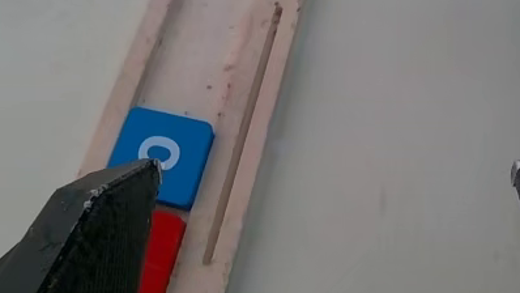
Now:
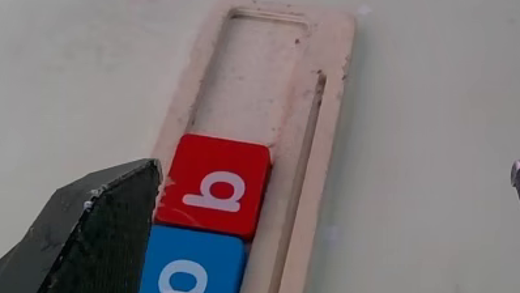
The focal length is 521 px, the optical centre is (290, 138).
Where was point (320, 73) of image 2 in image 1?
[277, 5]
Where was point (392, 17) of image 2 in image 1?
out of view
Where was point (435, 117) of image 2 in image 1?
[377, 49]
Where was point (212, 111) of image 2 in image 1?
[178, 34]
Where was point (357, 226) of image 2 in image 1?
[302, 140]
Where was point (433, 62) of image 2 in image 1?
[379, 0]
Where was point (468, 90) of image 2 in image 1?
[408, 28]
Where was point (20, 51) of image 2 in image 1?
out of view
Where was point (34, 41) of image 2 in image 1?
out of view
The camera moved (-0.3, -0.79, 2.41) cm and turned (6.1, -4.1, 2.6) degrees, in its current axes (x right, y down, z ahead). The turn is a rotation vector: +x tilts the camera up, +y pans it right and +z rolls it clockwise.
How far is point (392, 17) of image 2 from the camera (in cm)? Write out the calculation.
In image 1: out of view, so can't triangulate
Estimated depth ~ 20.6 cm
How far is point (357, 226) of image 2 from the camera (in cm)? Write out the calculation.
In image 1: (302, 140)
Lens distortion: small
Without the rotation = (302, 140) rotated by (-6.1, 4.1, -2.6) degrees = (341, 194)
Shift in y = 194 - 226 = -32 px
Pixels from centre = 194 - 138 = 56 px
Depth = (focal length * move down - pixels from centre * move ahead) / shift = (521 * (-0.79) - 56 * 2.41) / (-32) = (-411.59 - 134.96) / (-32) = -546.55 / (-32) = 17.1 cm
